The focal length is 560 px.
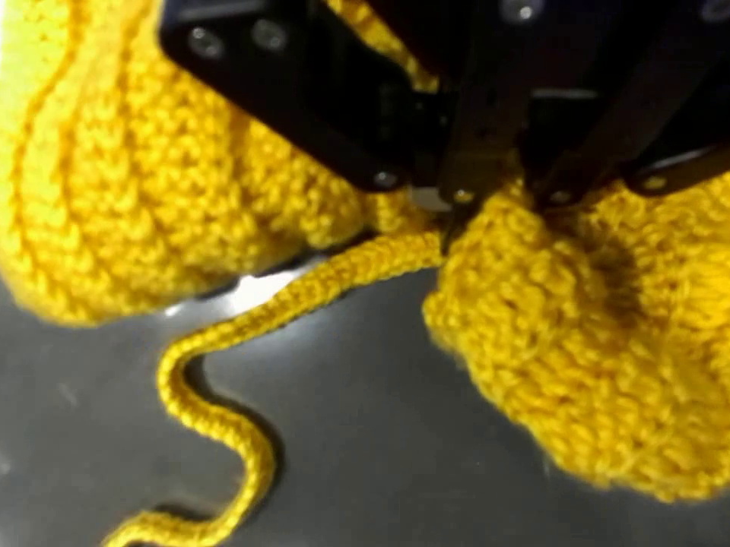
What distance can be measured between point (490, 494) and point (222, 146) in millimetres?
148

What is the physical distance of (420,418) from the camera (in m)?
0.195

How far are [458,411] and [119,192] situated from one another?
0.128 m

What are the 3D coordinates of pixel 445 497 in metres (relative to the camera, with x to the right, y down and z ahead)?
(0.028, 0.080, 0.197)

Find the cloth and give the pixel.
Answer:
[598, 364]

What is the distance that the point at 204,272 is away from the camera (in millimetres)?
143

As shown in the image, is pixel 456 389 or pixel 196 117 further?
pixel 456 389

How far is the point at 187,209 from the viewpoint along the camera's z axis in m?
0.131

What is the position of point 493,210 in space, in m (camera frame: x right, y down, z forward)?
(0.028, -0.014, 0.122)

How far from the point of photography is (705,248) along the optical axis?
0.132 m

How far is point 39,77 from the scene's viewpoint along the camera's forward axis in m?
0.137

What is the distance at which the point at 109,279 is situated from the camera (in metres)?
0.138

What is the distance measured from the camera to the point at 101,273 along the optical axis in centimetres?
13.7

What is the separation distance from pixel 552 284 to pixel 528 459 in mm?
101

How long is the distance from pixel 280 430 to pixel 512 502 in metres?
0.086

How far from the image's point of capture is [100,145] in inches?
5.04
